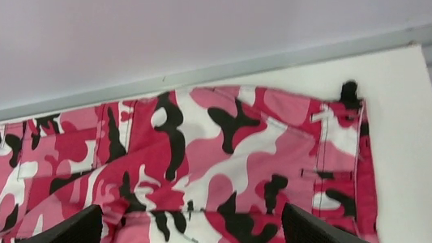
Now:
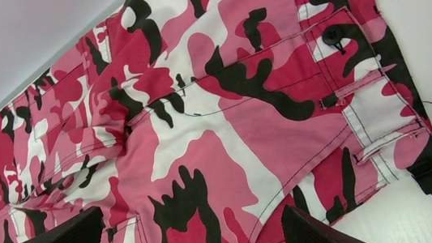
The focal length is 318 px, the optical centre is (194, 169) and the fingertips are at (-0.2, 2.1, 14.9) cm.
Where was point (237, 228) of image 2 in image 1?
out of view
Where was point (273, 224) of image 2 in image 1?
out of view
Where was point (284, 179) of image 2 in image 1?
out of view
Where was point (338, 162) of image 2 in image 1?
out of view
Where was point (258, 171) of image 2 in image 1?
out of view
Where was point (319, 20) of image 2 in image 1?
[329, 216]
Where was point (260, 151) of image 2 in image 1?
out of view
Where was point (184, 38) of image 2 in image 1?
[208, 174]
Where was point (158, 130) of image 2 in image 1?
[152, 238]
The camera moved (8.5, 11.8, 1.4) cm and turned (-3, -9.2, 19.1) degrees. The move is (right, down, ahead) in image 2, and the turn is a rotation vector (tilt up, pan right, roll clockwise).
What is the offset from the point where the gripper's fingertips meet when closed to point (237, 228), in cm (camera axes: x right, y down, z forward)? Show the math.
Match in image 1: out of view, so can't triangulate
Estimated depth ~ 32.3 cm
Right of the camera = (x - centre x) * depth / focal length = (237 - 194) * 32.3 / 318 = 4.4 cm
Down from the camera = (y - centre y) * depth / focal length = (228 - 169) * 32.3 / 318 = 6.0 cm
From the fingertips = (right, down, depth) - fingertips = (4.4, 6.0, 32.3) - (-0.2, 2.1, 14.9) = (4.6, 3.9, 17.4) cm
Would the fingertips close on that exact spot? no
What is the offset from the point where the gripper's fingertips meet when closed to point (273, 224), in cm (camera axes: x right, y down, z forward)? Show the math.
Match in image 1: out of view, so can't triangulate
Estimated depth ~ 30.6 cm
Right of the camera = (x - centre x) * depth / focal length = (273 - 194) * 30.6 / 318 = 7.6 cm
Down from the camera = (y - centre y) * depth / focal length = (224 - 169) * 30.6 / 318 = 5.3 cm
From the fingertips = (right, down, depth) - fingertips = (7.6, 5.3, 30.6) - (-0.2, 2.1, 14.9) = (7.8, 3.2, 15.7) cm
Would the fingertips close on that exact spot? no
